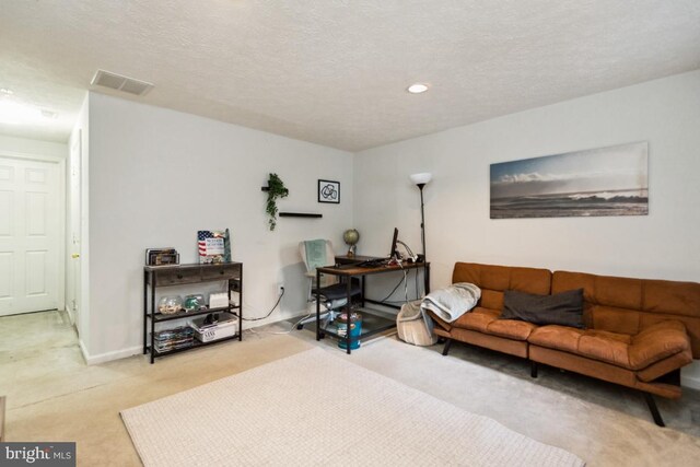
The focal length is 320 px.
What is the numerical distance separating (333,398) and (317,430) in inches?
14.3

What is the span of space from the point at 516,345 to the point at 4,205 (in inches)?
243

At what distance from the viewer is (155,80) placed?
102 inches

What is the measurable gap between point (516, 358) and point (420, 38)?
2805 mm

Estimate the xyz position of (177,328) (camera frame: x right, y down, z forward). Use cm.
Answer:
(-173, 95, 326)

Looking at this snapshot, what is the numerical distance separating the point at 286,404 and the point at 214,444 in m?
0.52

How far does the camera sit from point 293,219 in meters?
4.34

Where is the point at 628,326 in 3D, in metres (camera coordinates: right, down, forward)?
(2.15, 0.72, 2.51)

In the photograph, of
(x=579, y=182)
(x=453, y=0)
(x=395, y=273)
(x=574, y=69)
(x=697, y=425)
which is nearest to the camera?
(x=453, y=0)

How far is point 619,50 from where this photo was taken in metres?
2.17

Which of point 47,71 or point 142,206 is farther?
point 142,206

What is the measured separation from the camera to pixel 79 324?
11.3 ft

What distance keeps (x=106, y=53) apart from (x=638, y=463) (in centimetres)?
398

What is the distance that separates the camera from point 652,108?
2625 millimetres

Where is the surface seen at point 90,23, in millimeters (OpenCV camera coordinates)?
(-1495, -1209, 1869)

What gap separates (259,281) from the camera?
13.0ft

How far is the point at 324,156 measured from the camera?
473 cm

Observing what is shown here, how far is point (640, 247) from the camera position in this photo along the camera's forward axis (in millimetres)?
2676

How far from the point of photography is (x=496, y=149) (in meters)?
3.52

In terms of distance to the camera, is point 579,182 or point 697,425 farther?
point 579,182

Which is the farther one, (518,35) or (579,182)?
(579,182)

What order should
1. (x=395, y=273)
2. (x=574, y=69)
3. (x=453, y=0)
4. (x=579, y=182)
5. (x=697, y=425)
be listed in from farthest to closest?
1. (x=395, y=273)
2. (x=579, y=182)
3. (x=574, y=69)
4. (x=697, y=425)
5. (x=453, y=0)

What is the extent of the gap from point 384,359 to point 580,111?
289 cm
